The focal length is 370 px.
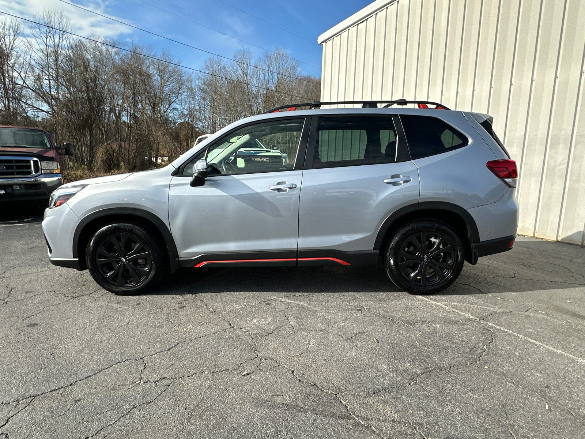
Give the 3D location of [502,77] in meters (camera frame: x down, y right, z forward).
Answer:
(-2.64, 3.91, 6.87)

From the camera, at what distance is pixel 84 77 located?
1759 centimetres

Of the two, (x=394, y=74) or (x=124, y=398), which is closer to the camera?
(x=124, y=398)

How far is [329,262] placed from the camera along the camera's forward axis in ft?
12.1

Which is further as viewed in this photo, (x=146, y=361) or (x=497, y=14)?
(x=497, y=14)

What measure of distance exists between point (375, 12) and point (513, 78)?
406 centimetres

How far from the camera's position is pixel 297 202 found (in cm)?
354

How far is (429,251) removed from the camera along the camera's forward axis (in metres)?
3.71

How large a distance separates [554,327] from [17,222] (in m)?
9.40

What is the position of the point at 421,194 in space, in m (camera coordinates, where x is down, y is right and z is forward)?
(-0.25, 1.25, 3.58)

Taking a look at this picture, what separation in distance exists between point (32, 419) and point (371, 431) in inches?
72.7

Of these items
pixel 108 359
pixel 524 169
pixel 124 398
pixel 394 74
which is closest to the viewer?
pixel 124 398

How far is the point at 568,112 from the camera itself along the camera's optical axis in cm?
602

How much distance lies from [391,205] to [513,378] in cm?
173

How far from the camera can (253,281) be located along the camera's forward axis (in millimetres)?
4215

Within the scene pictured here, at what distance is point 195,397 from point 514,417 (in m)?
1.82

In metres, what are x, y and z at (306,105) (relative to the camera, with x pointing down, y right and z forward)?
(-1.29, 0.16, 4.17)

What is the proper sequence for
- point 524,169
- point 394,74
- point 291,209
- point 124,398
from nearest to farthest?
1. point 124,398
2. point 291,209
3. point 524,169
4. point 394,74

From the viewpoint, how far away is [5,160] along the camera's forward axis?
7781mm

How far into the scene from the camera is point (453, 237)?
144 inches

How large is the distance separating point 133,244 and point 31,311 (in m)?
1.05

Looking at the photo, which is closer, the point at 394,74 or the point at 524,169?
the point at 524,169

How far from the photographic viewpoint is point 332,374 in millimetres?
2449
